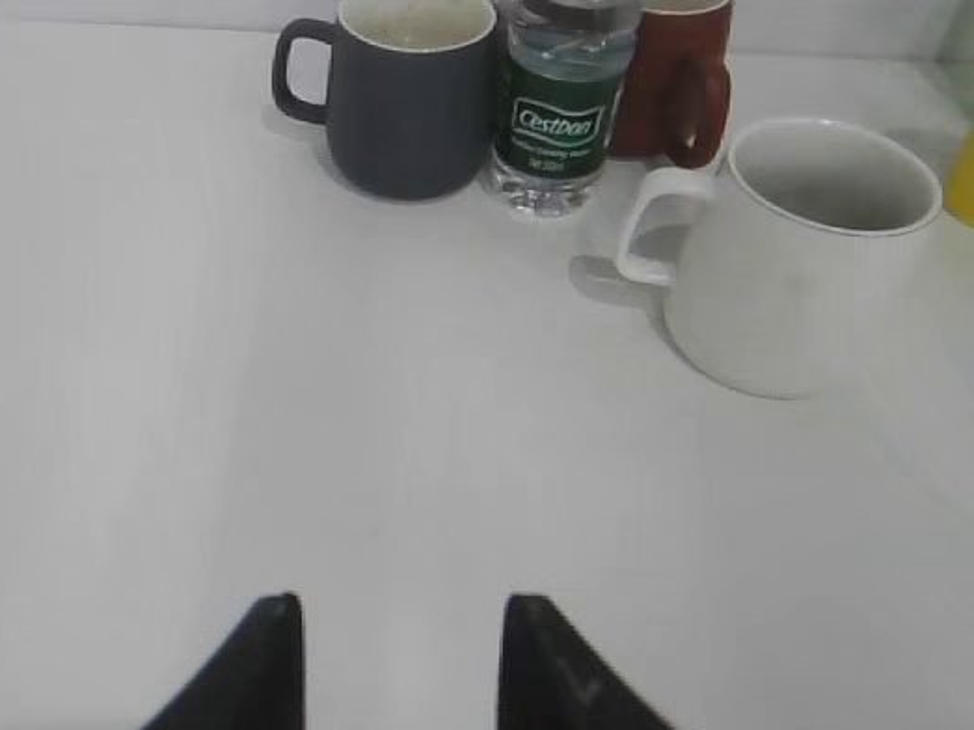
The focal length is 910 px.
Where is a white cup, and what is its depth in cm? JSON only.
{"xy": [827, 203], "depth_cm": 41.0}
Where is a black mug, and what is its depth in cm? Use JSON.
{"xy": [408, 110], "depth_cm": 44.1}
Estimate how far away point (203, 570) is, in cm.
33.0
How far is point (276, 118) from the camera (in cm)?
53.6
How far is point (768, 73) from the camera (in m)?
0.591
